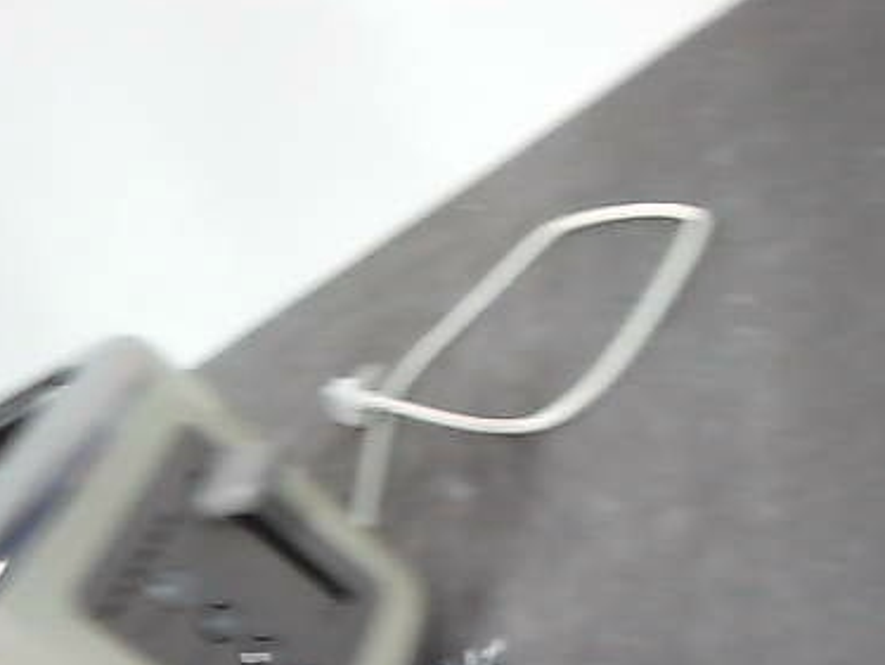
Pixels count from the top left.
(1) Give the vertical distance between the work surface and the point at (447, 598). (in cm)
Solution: Its height is 0.0cm.
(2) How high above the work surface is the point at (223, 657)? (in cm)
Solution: Its height is 9.9cm.
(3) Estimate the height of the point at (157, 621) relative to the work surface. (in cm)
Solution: Its height is 12.6cm.
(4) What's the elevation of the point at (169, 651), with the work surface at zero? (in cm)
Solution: It's 11.7cm up.
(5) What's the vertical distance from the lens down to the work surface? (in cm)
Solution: It's 26.6cm up.
